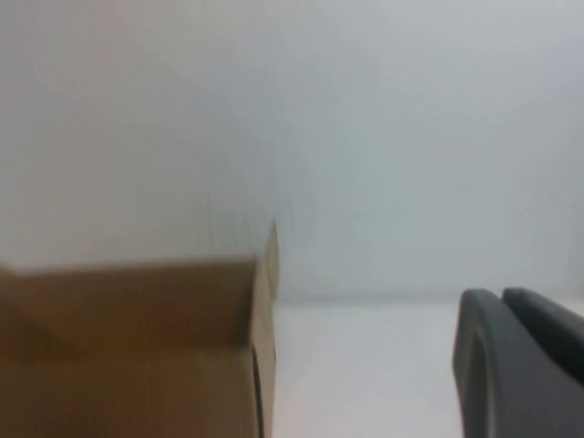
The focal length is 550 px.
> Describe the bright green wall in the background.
The wall in the background is not bright green; it is a pale greyish white.
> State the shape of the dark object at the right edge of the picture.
It has a rounded, curved shape that bulges toward the left and top.
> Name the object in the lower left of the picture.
It is an open brown box that looks like cardboard.
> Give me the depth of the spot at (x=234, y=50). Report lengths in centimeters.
58.0
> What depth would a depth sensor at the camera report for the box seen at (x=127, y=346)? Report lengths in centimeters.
60.2
